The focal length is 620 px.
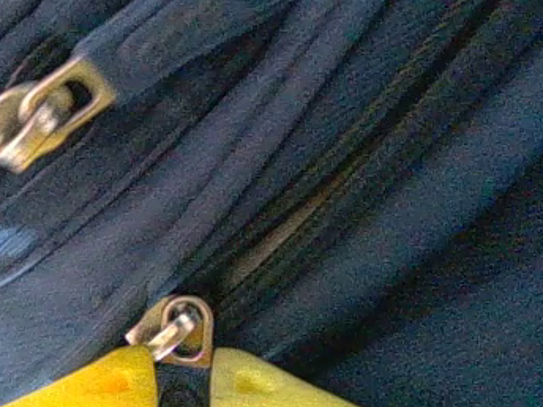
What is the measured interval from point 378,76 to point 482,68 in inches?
0.51

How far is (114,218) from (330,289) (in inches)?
1.32

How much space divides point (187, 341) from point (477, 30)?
0.058 metres

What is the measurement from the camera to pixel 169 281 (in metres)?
0.093

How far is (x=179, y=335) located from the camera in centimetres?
8.8

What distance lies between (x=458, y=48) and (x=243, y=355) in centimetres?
5.1

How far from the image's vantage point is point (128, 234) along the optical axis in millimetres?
92

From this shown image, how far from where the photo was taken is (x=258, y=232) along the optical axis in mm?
92

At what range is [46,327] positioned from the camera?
9.9 centimetres

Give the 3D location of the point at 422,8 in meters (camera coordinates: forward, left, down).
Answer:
(0.081, -0.019, -0.025)

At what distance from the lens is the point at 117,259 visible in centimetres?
9.3

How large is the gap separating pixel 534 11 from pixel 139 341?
0.069m

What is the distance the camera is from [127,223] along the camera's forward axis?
0.091 metres

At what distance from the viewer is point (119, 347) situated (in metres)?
0.091

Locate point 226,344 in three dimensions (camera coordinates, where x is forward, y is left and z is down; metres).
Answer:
(0.097, 0.007, 0.022)

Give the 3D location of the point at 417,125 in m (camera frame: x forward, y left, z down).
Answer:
(0.085, -0.019, -0.010)

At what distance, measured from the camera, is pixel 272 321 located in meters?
0.096
